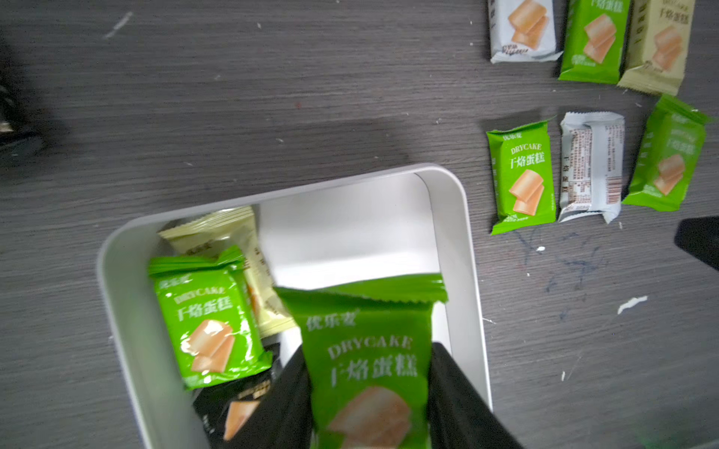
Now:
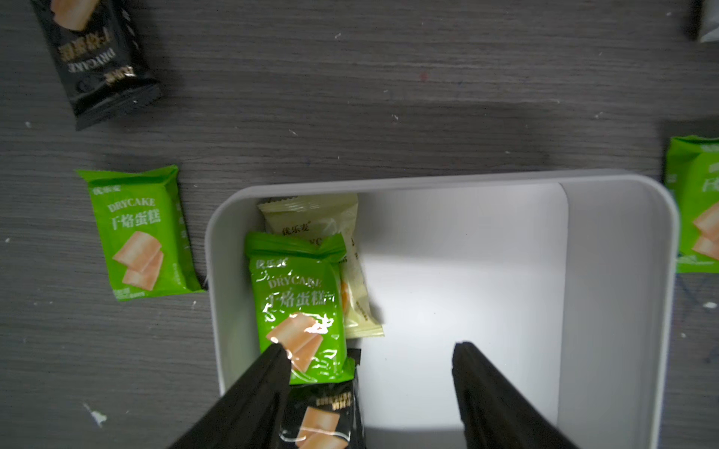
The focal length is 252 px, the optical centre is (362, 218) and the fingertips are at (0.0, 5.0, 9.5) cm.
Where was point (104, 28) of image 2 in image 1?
out of view
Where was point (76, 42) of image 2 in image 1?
out of view
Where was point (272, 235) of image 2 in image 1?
[175, 257]
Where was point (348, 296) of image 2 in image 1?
[256, 298]
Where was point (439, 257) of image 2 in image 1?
[333, 248]
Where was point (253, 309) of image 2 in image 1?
[164, 326]
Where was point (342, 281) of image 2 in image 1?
[248, 285]
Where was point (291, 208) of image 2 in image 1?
[193, 230]
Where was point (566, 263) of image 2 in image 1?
[434, 235]
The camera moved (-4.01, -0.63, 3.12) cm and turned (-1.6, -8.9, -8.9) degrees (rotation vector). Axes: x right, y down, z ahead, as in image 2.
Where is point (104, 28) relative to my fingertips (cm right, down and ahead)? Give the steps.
In image 1: out of view, so can't triangulate
Depth: about 13.2 cm
Right of the camera: about -13.7 cm
Down from the camera: about -9.4 cm
From the fingertips = (right, down, depth) - fingertips = (-13.7, -9.4, 13.2) - (0.0, 5.0, 9.5) = (-13.7, -14.4, 3.7) cm
Is that point where the fingertips would close? no
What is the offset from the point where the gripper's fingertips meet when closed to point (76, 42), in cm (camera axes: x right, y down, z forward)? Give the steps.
In image 1: out of view, so can't triangulate
Depth: about 13.3 cm
Right of the camera: about -15.2 cm
Down from the camera: about -8.7 cm
From the fingertips = (right, down, depth) - fingertips = (-15.2, -8.7, 13.3) - (0.0, 5.0, 9.5) = (-15.2, -13.7, 3.8) cm
Is that point where the fingertips would close? no
